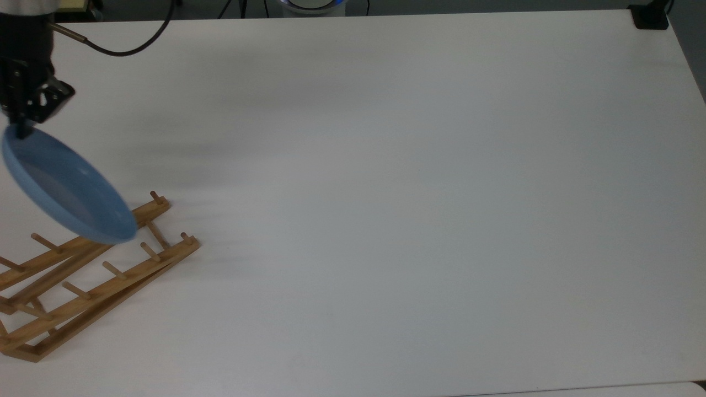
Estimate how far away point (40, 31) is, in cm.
53.0
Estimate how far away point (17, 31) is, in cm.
51.4
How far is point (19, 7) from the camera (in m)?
0.49
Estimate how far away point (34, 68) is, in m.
0.56
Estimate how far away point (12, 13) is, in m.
0.51
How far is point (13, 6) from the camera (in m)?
0.49
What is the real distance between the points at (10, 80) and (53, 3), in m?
0.11
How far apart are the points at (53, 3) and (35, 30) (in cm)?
3.6
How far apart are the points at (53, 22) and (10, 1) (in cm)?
6.2
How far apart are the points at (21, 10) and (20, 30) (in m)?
0.03
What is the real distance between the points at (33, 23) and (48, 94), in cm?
8.6
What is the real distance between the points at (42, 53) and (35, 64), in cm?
1.7
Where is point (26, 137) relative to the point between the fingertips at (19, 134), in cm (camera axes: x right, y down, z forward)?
1.4, 0.5, -0.9
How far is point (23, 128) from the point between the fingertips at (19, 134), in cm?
2.3
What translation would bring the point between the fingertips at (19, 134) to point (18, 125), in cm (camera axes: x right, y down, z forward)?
1.4, -0.8, -2.3
